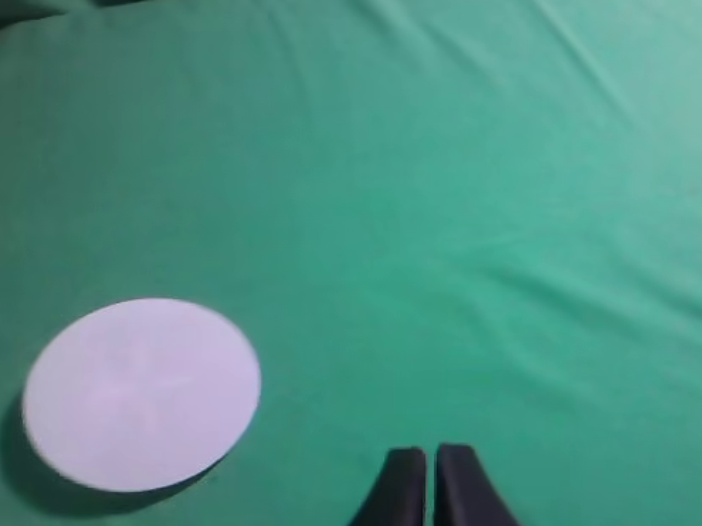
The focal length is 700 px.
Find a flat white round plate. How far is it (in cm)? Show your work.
Location: (141, 392)
Edges: (23, 394), (260, 394)
Apparent size = 260 - 23 = 237 px
Real size ≈ 12.2 cm
Distance from the camera = focal length * real size / apparent size = 700 * 12.2 / 237 = 36.0 cm
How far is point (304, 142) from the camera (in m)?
0.510
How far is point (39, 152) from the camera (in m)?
0.507
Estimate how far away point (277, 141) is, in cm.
51.1
